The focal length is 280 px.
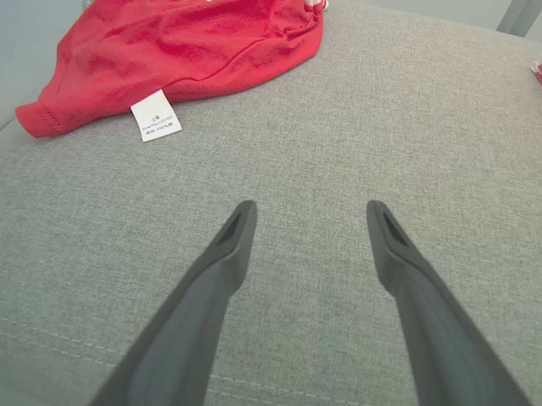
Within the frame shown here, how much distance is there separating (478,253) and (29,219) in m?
0.26

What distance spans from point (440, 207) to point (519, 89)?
0.590 ft

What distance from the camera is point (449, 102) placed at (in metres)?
0.21

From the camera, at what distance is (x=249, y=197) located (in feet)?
0.55

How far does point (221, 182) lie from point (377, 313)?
0.12 metres

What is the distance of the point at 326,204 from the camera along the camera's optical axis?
0.535ft

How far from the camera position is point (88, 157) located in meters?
0.19

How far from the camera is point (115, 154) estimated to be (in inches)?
7.38

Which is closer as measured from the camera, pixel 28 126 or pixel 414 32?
pixel 28 126

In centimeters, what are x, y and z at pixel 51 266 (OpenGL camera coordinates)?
(-11.6, -3.3, -15.5)

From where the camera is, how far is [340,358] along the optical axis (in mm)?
131

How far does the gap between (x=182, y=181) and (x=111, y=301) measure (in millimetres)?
73

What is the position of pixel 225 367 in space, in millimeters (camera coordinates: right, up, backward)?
(-22, -80, -137)

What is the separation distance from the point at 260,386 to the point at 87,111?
0.20m

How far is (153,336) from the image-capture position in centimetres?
6.1

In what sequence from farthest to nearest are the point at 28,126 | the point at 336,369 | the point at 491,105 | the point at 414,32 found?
the point at 414,32, the point at 491,105, the point at 28,126, the point at 336,369

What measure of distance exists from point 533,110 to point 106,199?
1.089ft

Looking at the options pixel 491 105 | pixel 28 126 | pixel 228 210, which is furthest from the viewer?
pixel 491 105

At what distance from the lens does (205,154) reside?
184mm

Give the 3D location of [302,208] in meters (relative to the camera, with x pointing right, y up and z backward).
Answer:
(0.019, -0.003, -0.163)

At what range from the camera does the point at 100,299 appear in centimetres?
14.8

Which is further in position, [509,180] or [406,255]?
[509,180]
